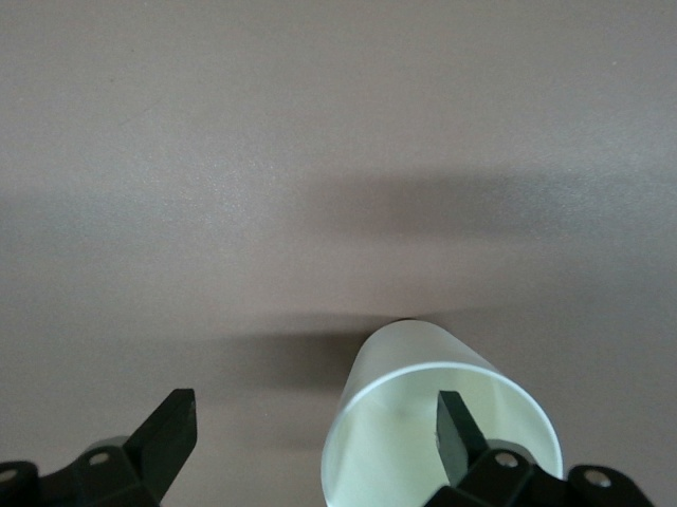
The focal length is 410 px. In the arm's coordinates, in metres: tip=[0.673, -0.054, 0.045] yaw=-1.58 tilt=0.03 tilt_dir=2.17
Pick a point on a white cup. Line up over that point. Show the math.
White cup: pixel (382, 462)
Spot straight below the gripper: (324, 366)
Gap right in the image ≈ 0.027 m
Gap up in the image ≈ -0.029 m
Image right, in the arm's axes = (cos(yaw), sin(yaw)) = (cos(-1.58), sin(-1.58)) = (-0.009, -1.000)
Image up, in the arm's axes = (-sin(yaw), cos(yaw)) = (1.000, -0.009)
Move = gap right × image right + gap up × image up = 0.027 × (-0.009, -1.000) + (-0.029) × (1.000, -0.009) = (-0.029, -0.027) m
New position = tip + move = (0.673, -0.054) + (-0.029, -0.027) = (0.644, -0.081) m
Distance to move = √((-0.029)² + (-0.027)²) = 0.040 m
Already lined up (within 0.02 m)? 0.040 ≥ 0.02, so no
